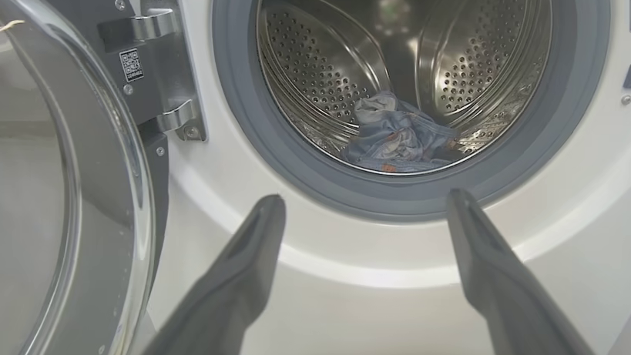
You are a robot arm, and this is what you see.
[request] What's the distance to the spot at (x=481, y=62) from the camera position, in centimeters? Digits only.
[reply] 62.8
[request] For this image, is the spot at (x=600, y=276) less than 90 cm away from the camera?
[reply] yes
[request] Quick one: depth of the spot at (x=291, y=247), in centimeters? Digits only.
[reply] 42.9
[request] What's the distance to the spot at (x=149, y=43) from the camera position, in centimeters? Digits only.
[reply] 30.0
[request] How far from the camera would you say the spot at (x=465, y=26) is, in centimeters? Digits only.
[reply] 60.4
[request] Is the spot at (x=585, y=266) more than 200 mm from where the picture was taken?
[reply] yes
